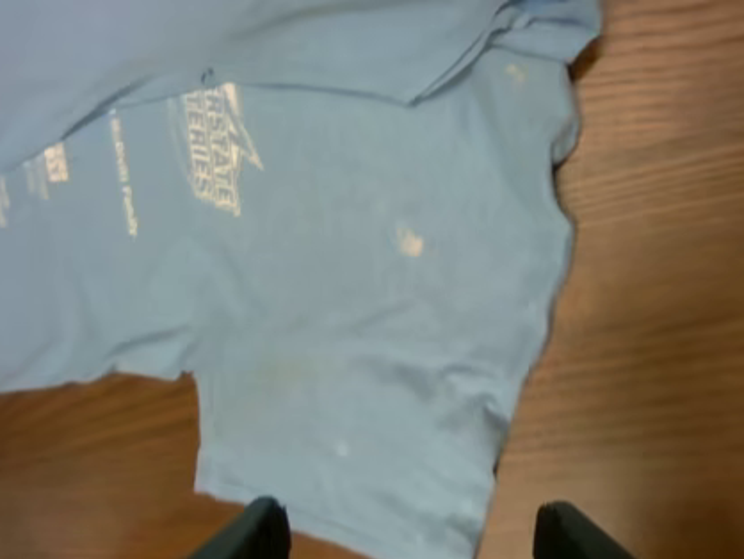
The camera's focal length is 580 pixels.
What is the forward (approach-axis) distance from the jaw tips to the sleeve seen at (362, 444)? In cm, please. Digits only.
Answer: 23.1
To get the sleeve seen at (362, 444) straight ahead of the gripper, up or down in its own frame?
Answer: down
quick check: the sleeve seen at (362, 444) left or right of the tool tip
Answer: left
